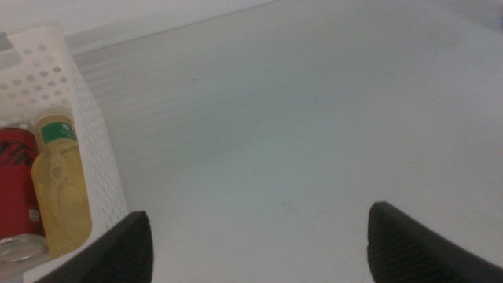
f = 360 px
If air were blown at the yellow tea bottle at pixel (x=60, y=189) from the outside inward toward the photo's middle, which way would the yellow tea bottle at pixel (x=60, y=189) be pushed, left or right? right
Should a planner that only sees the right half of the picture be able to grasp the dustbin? no
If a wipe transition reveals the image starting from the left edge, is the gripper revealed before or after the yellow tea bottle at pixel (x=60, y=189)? after
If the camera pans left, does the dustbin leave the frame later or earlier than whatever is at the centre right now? later
